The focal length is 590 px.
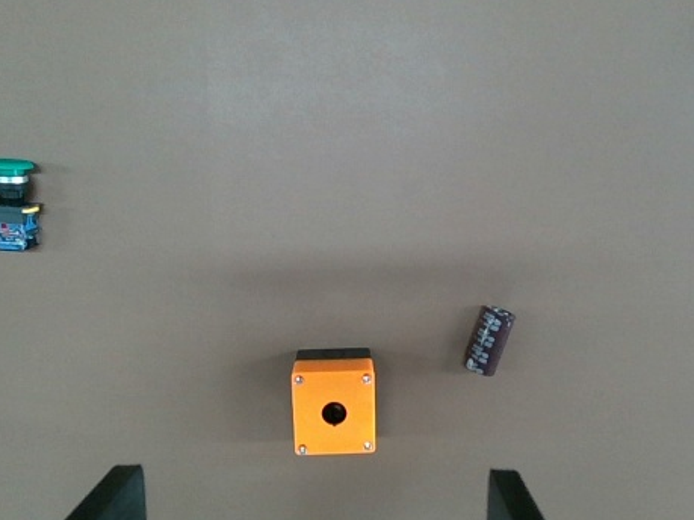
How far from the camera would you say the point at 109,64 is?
1.685 feet

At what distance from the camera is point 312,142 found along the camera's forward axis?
1.734 ft

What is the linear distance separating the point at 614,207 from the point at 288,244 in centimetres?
30.8

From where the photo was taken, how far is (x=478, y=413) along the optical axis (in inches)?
22.89

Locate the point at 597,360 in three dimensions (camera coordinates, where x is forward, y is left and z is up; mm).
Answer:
(572, -250, -100)

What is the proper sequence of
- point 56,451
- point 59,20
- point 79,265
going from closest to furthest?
point 59,20, point 79,265, point 56,451

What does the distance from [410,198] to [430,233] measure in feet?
0.123

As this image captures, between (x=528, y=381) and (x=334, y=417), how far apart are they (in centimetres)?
19.9

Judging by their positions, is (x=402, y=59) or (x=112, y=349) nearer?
(x=402, y=59)

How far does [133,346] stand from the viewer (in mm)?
563

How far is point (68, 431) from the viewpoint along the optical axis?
579 millimetres

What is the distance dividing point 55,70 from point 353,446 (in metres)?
0.420

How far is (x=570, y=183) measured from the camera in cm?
53.9

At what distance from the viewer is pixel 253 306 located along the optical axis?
1.827ft

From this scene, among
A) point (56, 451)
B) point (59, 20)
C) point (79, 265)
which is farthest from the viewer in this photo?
point (56, 451)

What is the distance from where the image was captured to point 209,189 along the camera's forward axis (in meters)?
0.535

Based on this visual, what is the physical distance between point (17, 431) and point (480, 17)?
0.588m

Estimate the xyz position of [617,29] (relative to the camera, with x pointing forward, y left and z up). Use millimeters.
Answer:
(513, -240, 204)

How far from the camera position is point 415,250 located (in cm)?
54.9

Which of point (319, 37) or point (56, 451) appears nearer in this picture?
point (319, 37)

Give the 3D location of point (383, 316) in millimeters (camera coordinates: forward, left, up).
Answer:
(561, -35, -55)

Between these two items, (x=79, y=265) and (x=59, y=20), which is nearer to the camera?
(x=59, y=20)

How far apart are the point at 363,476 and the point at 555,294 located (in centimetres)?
26.6
